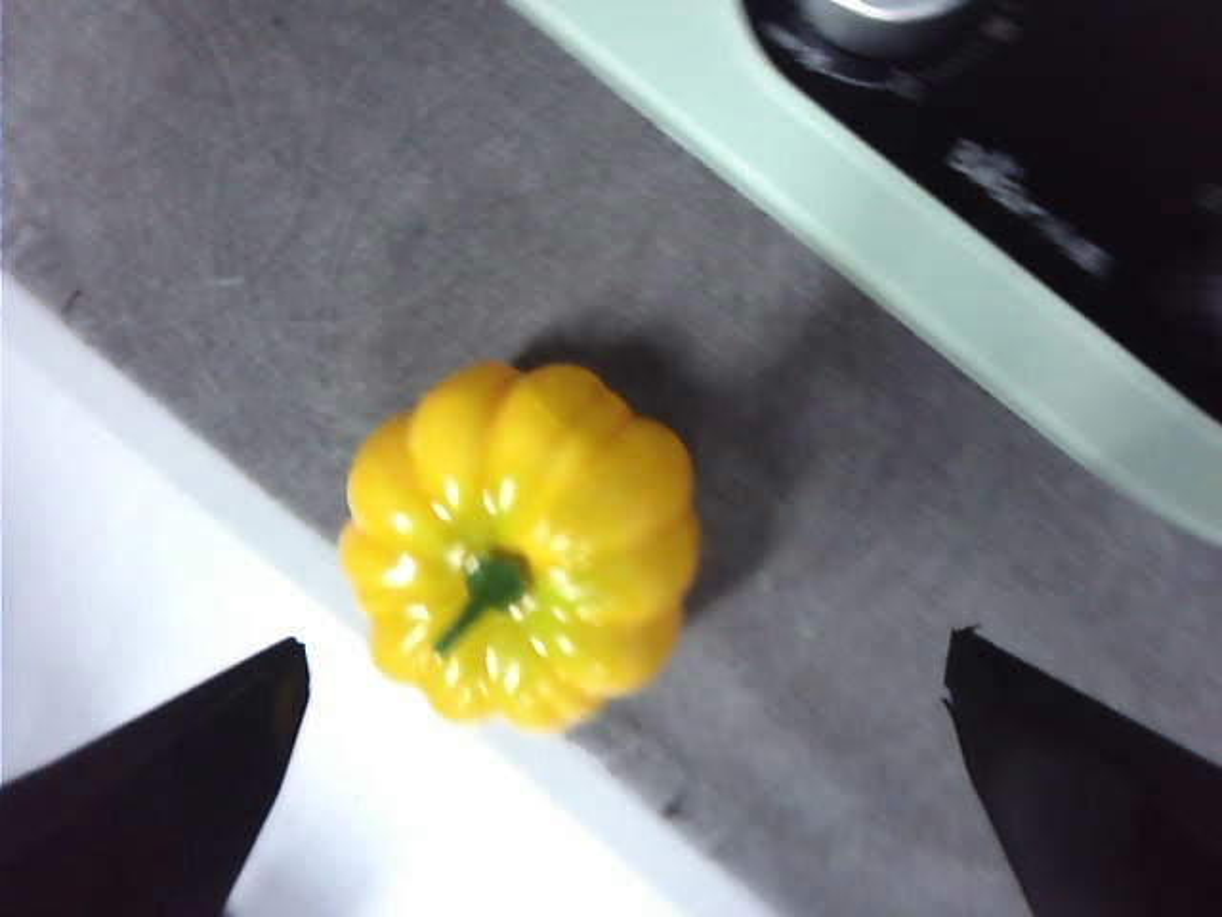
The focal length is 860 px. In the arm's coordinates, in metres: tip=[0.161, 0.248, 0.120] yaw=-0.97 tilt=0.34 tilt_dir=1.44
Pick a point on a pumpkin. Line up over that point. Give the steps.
Pumpkin: at (518, 541)
Going straight down, the gripper lands at: (728, 518)
Gap right in the picture ~ -0.037 m
Gap up in the picture ~ 0.003 m
Picture right, in the arm's axes = (cos(yaw), sin(yaw)) = (cos(-0.97), sin(-0.97)) = (0.565, -0.825)
Picture up, in the arm's axes = (-sin(yaw), cos(yaw)) = (0.825, 0.565)
Move = gap right * picture right + gap up * picture up = -0.037 * (0.565, -0.825) + 0.003 * (0.825, 0.565) = (-0.018, 0.032) m
New position = tip + move = (0.161, 0.248) + (-0.018, 0.032) = (0.143, 0.280) m
Distance to move = sqrt((-0.018)**2 + 0.032**2) = 0.037 m
Lined up to begin with (within 0.02 m)? 0.037 >= 0.02, so no
